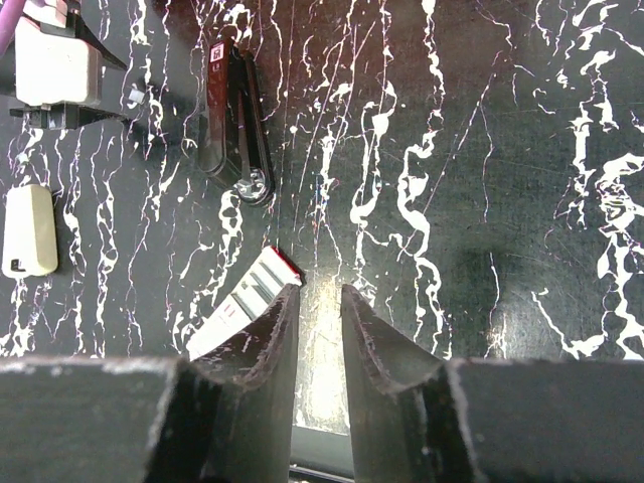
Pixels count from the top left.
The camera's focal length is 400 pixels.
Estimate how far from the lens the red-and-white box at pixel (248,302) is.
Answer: around 34.6 cm
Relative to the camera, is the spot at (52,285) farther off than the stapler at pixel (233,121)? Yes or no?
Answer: yes
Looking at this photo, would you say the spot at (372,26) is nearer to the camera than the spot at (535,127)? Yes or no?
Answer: no
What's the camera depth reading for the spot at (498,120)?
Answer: around 29.3 cm
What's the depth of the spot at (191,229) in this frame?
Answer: around 38.6 cm
